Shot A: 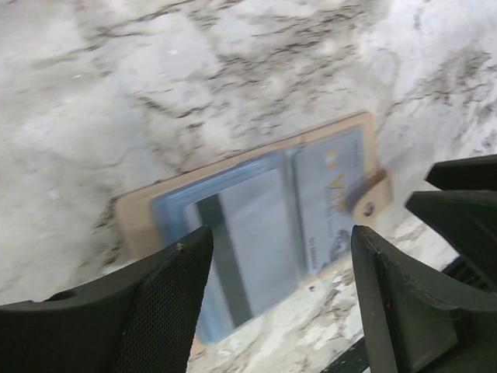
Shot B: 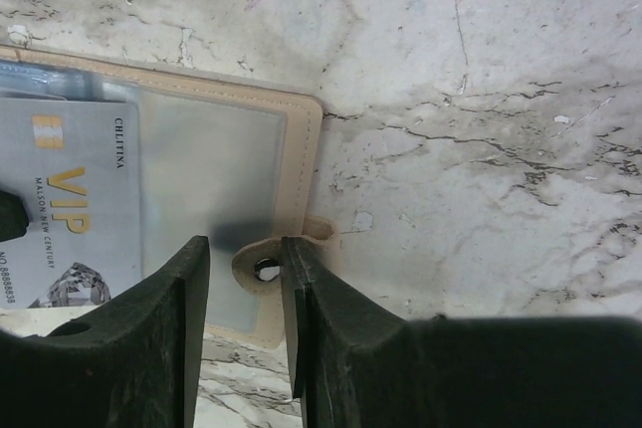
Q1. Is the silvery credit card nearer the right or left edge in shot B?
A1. left

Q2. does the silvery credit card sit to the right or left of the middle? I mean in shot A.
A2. right

